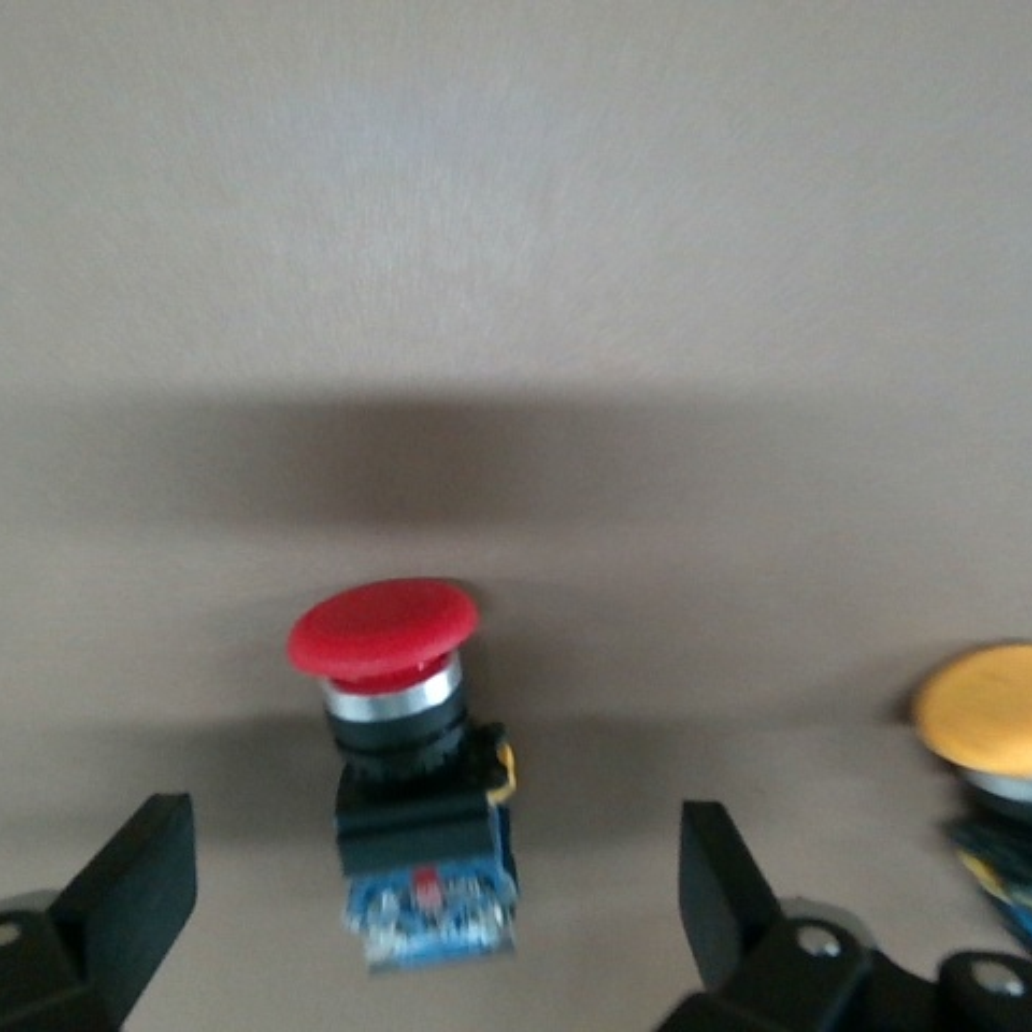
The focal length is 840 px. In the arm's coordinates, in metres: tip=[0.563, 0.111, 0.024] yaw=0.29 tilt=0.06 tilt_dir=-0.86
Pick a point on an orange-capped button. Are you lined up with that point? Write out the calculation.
Orange-capped button: pixel (1030, 742)
Going straight down, the gripper lands at: (446, 807)
Error right in the image ~ 0.121 m
Error up in the image ~ 0.011 m
Image right, in the arm's axes = (cos(yaw), sin(yaw)) = (cos(0.29), sin(0.29)) = (0.958, 0.286)
Image up, in the arm's axes = (-sin(yaw), cos(yaw)) = (-0.286, 0.958)
Move = error right * image right + error up * image up = 0.121 * (0.958, 0.286) + 0.011 * (-0.286, 0.958) = (0.113, 0.045) m
Target = tip + move = (0.563, 0.111) + (0.113, 0.045) = (0.676, 0.156) m
Length of the move = sqrt(0.113**2 + 0.045**2) = 0.122 m
Lined up (within 0.02 m)? 0.122 >= 0.02, so no
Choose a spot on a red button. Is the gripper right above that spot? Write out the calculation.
Red button: pixel (381, 721)
Going straight down, the gripper lands at: (446, 807)
Error right in the image ~ -0.012 m
Error up in the image ~ 0.019 m
Image right, in the arm's axes = (cos(yaw), sin(yaw)) = (cos(0.29), sin(0.29)) = (0.958, 0.286)
Image up, in the arm's axes = (-sin(yaw), cos(yaw)) = (-0.286, 0.958)
Move = error right * image right + error up * image up = -0.012 * (0.958, 0.286) + 0.019 * (-0.286, 0.958) = (-0.017, 0.015) m
Target = tip + move = (0.563, 0.111) + (-0.017, 0.015) = (0.546, 0.126) m
Length of the move = sqrt((-0.017)**2 + 0.015**2) = 0.023 m
Lined up (within 0.02 m)? 0.023 >= 0.02, so no
